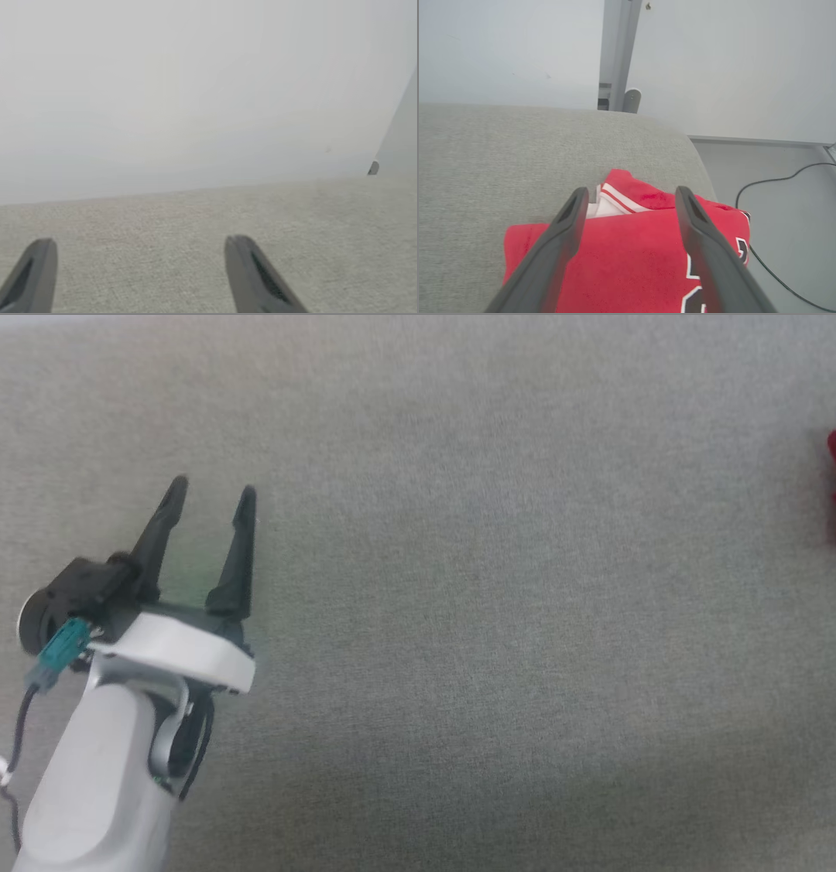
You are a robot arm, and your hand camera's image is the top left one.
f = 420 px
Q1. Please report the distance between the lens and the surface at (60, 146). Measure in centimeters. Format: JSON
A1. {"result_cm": 46.8}

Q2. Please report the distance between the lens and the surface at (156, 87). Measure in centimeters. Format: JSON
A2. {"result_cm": 50.1}

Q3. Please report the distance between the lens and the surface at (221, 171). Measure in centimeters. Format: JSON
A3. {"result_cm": 61.3}

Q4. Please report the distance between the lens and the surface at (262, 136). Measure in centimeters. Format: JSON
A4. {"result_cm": 62.3}

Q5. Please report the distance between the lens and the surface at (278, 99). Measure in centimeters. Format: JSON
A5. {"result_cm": 60.5}

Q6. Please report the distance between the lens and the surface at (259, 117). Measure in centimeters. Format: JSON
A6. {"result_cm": 60.5}

